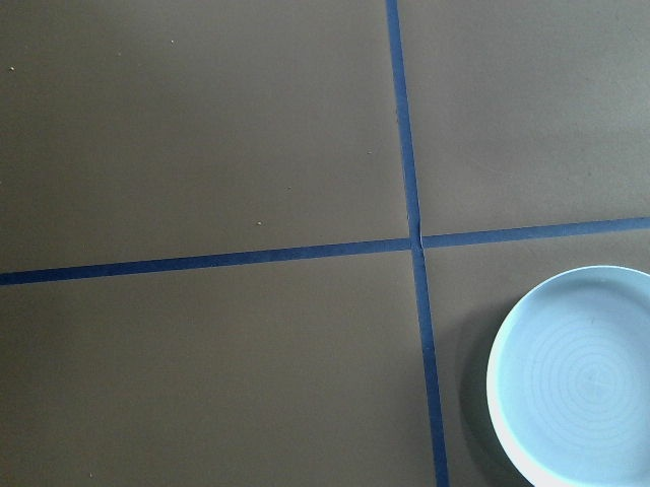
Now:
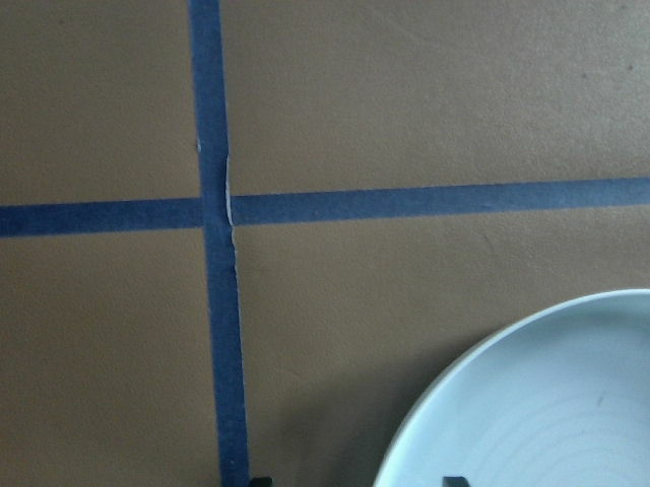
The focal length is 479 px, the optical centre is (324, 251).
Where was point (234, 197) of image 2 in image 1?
[423, 237]
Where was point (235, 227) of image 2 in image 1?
[419, 251]
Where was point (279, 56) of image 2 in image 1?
[435, 181]
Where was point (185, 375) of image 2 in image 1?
[401, 315]
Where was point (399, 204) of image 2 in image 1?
[490, 239]
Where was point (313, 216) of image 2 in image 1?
[452, 245]
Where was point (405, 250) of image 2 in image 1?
[494, 258]
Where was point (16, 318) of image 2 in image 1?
[333, 291]
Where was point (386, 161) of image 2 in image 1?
[483, 221]
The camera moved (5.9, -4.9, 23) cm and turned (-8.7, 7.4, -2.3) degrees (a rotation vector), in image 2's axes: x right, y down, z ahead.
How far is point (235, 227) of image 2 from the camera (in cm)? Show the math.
In image 1: (419, 251)
Lens distortion: small
Without the rotation = (419, 251) rotated by (8.7, -7.4, 2.3) degrees = (358, 181)
Parallax in x = 358 − 235 = 123 px
Pixels from centre = 358 − 324 = 34 px
Depth = (focal length × move right − pixels from centre × move ahead) / parallax = (479 × 5.9 − 34 × 23) / 123 = (2826.1 − 782) / 123 = 2044.1 / 123 = 16.6 cm
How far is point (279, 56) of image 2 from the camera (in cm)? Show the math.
In image 1: (435, 181)
Lens distortion: small
Without the rotation = (435, 181) rotated by (8.7, -7.4, 2.3) degrees = (378, 110)
Parallax in x = 378 − 279 = 99 px
Pixels from centre = 378 − 324 = 54 px
Depth = (focal length × move right − pixels from centre × move ahead) / parallax = (479 × 5.9 − 54 × 23) / 99 = (2826.1 − 1242) / 99 = 1584.1 / 99 = 16.0 cm
